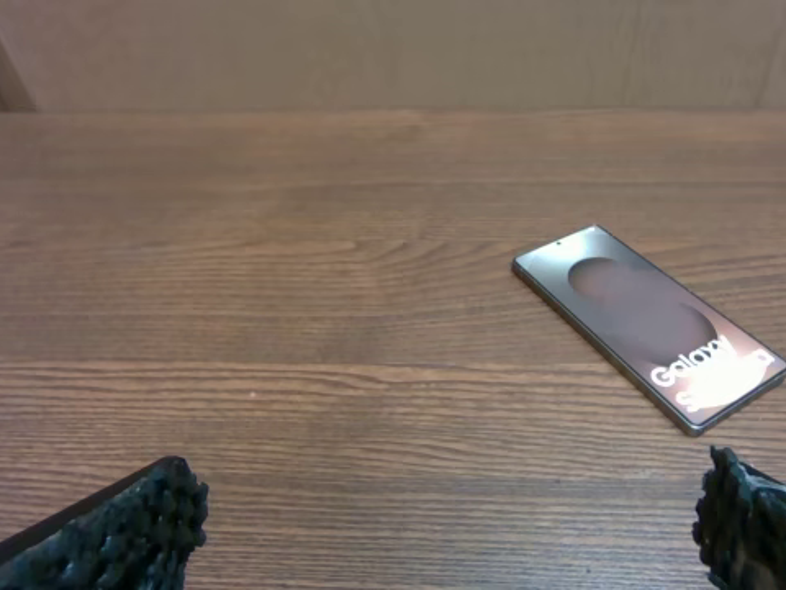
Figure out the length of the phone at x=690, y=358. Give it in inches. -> 6.4
